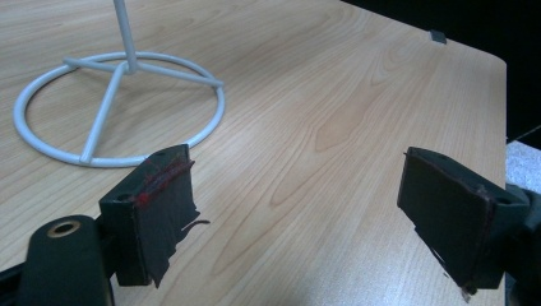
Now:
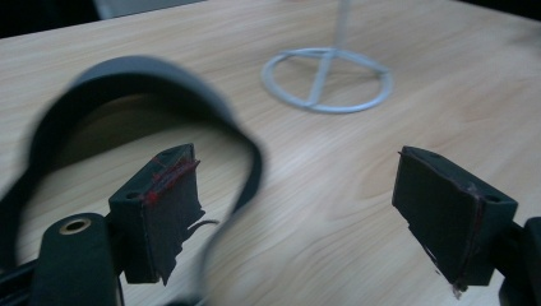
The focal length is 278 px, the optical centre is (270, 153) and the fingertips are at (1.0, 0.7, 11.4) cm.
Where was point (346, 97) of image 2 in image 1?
[159, 132]
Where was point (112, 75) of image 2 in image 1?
out of view
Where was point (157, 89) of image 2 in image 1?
out of view
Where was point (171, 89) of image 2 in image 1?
out of view
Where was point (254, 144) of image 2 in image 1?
out of view
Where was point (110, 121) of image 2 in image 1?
out of view
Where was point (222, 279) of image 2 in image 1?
out of view
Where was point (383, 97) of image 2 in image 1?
[210, 128]
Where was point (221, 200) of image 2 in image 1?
out of view
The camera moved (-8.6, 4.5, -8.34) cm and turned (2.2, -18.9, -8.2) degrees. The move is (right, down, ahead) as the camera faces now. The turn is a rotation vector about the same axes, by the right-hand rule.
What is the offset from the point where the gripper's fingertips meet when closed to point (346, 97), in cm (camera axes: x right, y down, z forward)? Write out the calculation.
Match in image 1: (159, 132)
Lens distortion: small
Without the rotation = (159, 132) rotated by (-2.2, 18.9, 8.2) degrees = (259, 136)
Shift in x = 259 - 346 = -87 px
Pixels from centre = 259 - 270 = -11 px
Depth = (focal length * move right - pixels from centre * move ahead) / shift = (278 * (-8.6) - (-11) * (-8.34)) / (-87) = (-2390.8 - 91.74) / (-87) = -2482.54 / (-87) = 28.5 cm
Right of the camera = (x - centre x) * depth / focal length = (346 - 270) * 28.5 / 278 = 7.8 cm
Down from the camera = (y - centre y) * depth / focal length = (97 - 153) * 28.5 / 278 = -5.7 cm
Offset = (right, down, depth) - fingertips = (7.8, -5.7, 28.5) - (1.0, 0.7, 11.4) = (6.8, -6.4, 17.1) cm
Between the fingers? no
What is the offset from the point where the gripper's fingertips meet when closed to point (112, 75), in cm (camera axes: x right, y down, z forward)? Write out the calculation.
Match in image 1: out of view, so can't triangulate
Depth by eye ≈ 17.4 cm
Right of the camera = (x - centre x) * depth / focal length = (112 - 270) * 17.4 / 278 = -9.9 cm
Down from the camera = (y - centre y) * depth / focal length = (75 - 153) * 17.4 / 278 = -4.9 cm
Offset = (right, down, depth) - fingertips = (-9.9, -4.9, 17.4) - (1.0, 0.7, 11.4) = (-10.9, -5.6, 6.0) cm
Between the fingers? no
